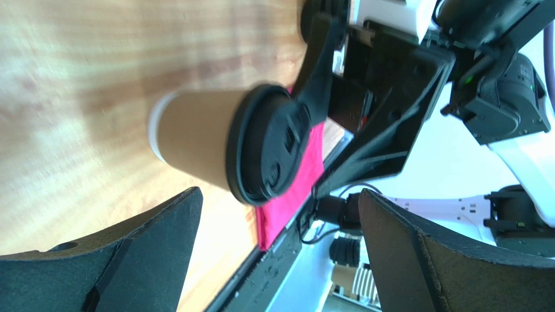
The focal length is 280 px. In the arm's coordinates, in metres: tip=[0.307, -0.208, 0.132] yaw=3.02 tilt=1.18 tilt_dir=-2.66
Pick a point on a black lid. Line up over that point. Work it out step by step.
Black lid: pixel (270, 125)
Going straight down, the gripper lands at: (125, 158)
Gap right in the image ≈ 0.031 m
Gap up in the image ≈ 0.030 m
Image right, in the arm's axes = (cos(yaw), sin(yaw)) = (cos(3.02), sin(3.02)) = (-0.993, 0.121)
Image up, in the arm's axes = (-sin(yaw), cos(yaw)) = (-0.121, -0.993)
Move = gap right * image right + gap up * image up = 0.031 * (-0.993, 0.121) + 0.030 * (-0.121, -0.993) = (-0.034, -0.026) m
Goal = tip + move = (0.307, -0.208) + (-0.034, -0.026) = (0.273, -0.234) m
Distance to move = sqrt((-0.034)^2 + (-0.026)^2) = 0.043 m
Lined up to begin with (within 0.02 m)? 0.043 >= 0.02, so no
